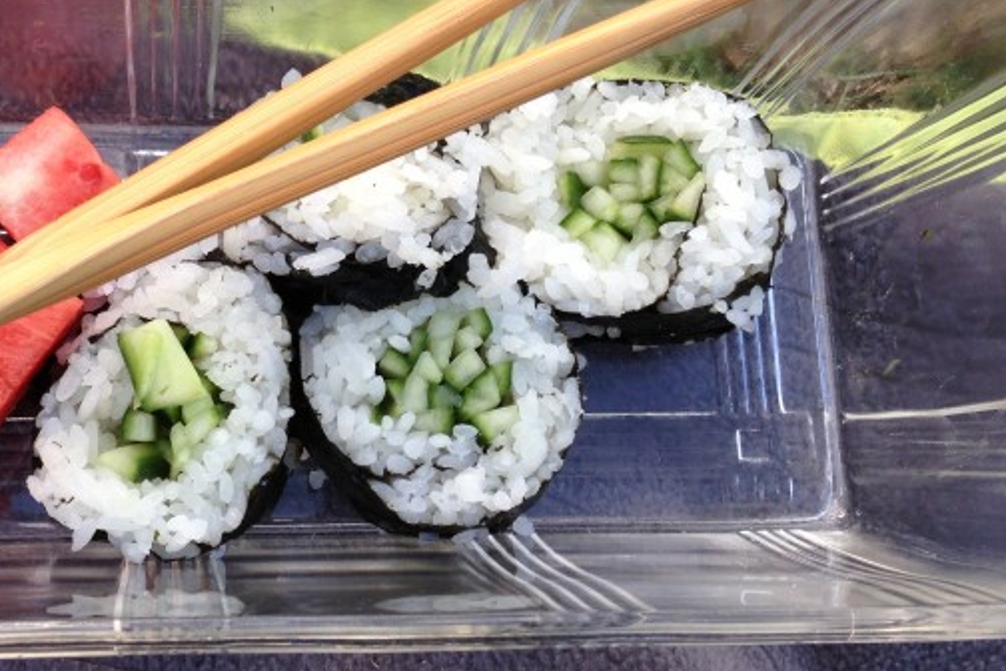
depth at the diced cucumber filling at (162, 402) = 30.1 cm
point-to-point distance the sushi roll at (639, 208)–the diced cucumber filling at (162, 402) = 8.0 cm
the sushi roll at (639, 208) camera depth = 32.5 cm
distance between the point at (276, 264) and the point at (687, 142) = 6.7 cm
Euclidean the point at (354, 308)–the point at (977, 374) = 9.7 cm
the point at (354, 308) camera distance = 31.7 cm
